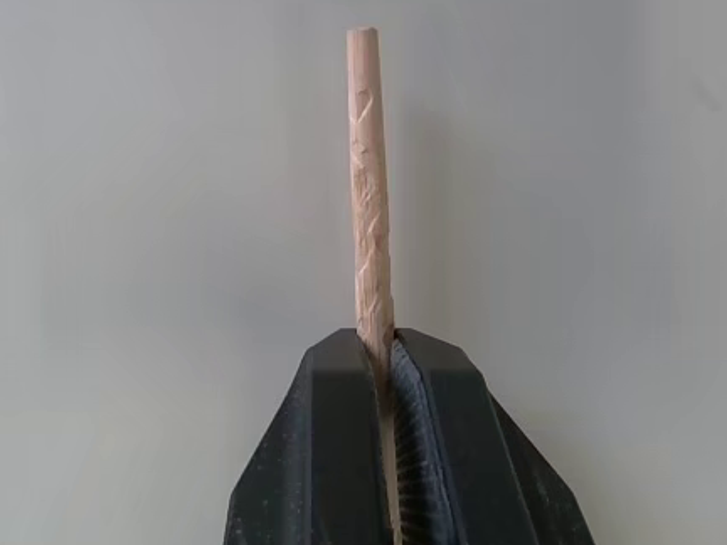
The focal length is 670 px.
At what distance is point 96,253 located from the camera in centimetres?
10.5

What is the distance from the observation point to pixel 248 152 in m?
0.107

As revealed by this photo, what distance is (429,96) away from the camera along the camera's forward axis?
0.364ft

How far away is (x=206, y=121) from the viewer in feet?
0.349

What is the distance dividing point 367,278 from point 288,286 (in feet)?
0.050

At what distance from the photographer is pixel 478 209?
11.3 centimetres

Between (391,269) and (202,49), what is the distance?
4.6 cm

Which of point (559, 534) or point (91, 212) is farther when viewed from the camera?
point (91, 212)

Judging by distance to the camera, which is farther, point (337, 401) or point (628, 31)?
point (628, 31)

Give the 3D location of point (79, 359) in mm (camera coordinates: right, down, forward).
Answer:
(-46, 14, 104)

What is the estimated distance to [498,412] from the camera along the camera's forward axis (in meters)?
0.074

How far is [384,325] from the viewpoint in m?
0.096

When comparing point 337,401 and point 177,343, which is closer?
point 337,401

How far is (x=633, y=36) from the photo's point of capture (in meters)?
0.121

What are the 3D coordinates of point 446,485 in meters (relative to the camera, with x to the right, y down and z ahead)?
(0.008, 0.021, 0.065)

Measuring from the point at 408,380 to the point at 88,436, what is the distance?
57 millimetres

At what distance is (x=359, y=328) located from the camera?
0.098m

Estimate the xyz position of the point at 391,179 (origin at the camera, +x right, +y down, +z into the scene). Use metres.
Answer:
(0.004, -0.015, 0.110)

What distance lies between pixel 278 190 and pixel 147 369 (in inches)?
1.41
